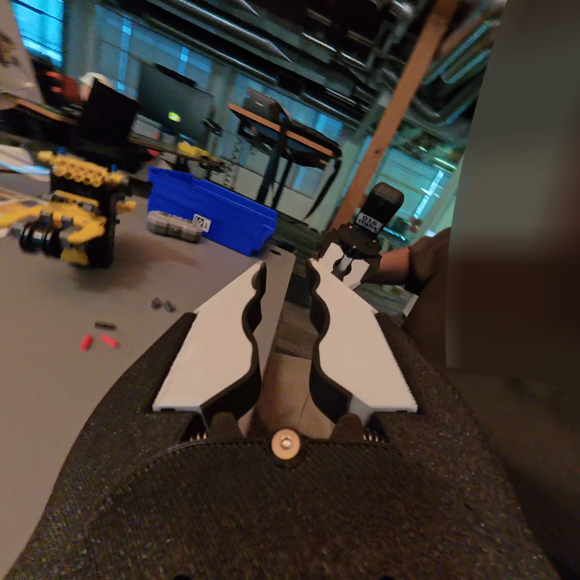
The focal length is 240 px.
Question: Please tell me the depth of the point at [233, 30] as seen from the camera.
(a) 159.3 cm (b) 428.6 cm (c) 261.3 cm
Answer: b

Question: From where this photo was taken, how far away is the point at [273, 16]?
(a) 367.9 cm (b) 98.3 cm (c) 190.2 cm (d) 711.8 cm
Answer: a

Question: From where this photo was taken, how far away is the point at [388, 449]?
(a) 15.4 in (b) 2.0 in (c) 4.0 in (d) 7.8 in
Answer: b

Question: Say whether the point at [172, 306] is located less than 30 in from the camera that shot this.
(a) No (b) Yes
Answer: b

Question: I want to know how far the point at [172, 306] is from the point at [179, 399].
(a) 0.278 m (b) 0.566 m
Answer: a

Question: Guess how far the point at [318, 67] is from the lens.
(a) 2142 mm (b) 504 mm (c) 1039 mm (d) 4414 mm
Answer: d

